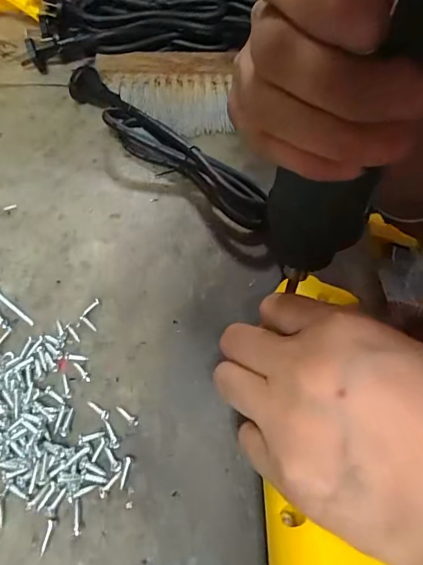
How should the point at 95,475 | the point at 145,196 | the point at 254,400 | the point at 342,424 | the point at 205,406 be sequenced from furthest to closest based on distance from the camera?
the point at 145,196 > the point at 205,406 > the point at 95,475 > the point at 254,400 > the point at 342,424

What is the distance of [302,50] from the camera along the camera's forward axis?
11.4 centimetres

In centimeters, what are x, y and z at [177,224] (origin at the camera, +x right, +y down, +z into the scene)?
(-2.7, -4.5, 29.9)

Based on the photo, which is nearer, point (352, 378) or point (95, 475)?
point (352, 378)

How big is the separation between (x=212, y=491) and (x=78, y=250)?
0.17 metres

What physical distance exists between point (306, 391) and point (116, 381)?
4.51 inches

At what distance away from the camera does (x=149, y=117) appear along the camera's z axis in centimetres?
33.5

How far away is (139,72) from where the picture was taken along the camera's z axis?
1.219 feet

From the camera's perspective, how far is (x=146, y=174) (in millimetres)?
322

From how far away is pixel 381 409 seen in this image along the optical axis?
14.8cm

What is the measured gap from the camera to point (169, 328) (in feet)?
0.83

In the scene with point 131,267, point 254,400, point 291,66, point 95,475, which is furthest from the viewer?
point 131,267

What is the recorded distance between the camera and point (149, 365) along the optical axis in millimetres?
239

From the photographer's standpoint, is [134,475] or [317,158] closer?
[317,158]

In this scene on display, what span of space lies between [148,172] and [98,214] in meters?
0.06

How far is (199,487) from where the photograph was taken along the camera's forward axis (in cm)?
20.8

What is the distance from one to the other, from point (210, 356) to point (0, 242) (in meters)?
0.17

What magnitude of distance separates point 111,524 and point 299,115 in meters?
0.19

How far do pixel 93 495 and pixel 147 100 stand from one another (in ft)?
1.04

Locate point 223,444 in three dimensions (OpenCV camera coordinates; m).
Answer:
(0.004, 0.080, 0.220)

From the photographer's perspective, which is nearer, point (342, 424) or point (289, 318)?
point (342, 424)

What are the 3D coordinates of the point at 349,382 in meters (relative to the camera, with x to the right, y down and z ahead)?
(0.047, 0.033, 0.154)

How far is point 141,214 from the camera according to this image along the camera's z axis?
30.0 cm
